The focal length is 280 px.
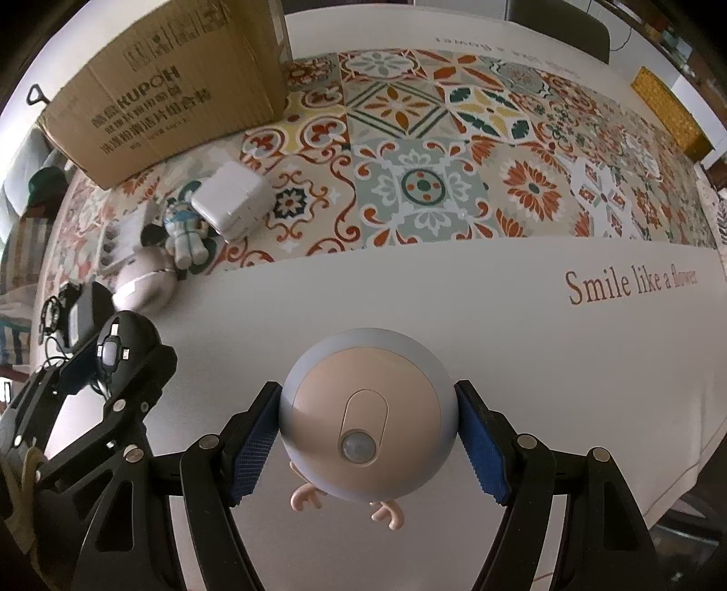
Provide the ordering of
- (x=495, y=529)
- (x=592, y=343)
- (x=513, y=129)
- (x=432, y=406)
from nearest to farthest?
(x=432, y=406) → (x=495, y=529) → (x=592, y=343) → (x=513, y=129)

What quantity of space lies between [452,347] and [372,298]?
2.10 inches

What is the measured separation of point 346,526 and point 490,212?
221 mm

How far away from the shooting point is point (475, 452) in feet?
0.277

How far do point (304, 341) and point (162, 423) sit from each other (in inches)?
4.81

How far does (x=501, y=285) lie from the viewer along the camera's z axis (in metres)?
0.159

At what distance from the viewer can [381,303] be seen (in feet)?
0.519

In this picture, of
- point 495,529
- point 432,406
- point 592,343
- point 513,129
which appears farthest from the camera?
point 513,129

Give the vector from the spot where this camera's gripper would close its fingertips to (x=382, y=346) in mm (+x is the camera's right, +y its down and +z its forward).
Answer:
(4, -24, -28)

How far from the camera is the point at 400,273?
16.2cm

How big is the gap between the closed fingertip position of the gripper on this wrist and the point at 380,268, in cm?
7.1

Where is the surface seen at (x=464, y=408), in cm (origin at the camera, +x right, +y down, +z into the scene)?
(3.7, 3.7, 9.8)

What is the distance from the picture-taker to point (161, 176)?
0.193 m

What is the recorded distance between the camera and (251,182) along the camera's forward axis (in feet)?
0.485

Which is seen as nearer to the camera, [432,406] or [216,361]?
[432,406]

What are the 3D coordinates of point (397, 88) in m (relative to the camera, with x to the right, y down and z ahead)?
(0.029, -0.216, 0.205)

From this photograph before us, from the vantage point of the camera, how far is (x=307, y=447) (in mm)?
90

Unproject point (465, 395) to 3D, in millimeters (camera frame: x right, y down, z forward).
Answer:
(37, 32, 100)

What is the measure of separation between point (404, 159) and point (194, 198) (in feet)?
0.489

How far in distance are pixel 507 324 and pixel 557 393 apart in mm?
58

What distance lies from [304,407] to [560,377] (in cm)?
15.4

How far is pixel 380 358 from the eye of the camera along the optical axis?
0.320 feet

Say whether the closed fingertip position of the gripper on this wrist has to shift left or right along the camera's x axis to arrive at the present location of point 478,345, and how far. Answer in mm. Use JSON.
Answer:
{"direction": "right", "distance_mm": 62}

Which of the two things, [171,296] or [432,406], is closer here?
[432,406]

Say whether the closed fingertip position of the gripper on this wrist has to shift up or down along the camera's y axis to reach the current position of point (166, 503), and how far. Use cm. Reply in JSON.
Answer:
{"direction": "down", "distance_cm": 2.5}

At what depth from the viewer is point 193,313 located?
160mm

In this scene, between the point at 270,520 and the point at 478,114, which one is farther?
the point at 478,114
